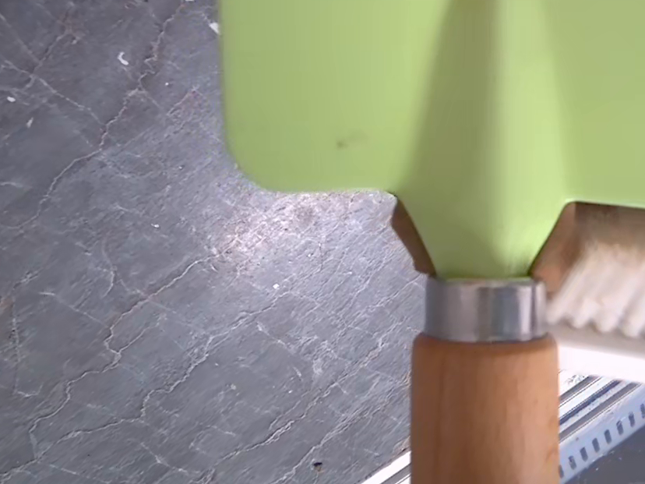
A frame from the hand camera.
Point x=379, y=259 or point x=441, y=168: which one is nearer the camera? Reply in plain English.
Point x=441, y=168, it seems.
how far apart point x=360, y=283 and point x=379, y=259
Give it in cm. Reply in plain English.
Best guess: 1.4 cm.
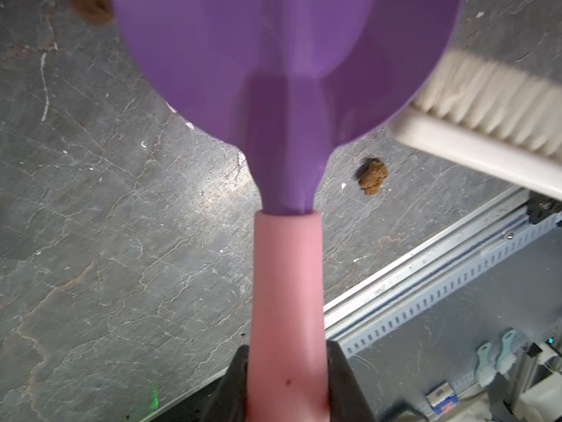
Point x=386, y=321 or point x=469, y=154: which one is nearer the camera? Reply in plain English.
Point x=469, y=154, it seems.
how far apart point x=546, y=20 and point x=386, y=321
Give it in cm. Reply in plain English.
Best guess: 32.7 cm.
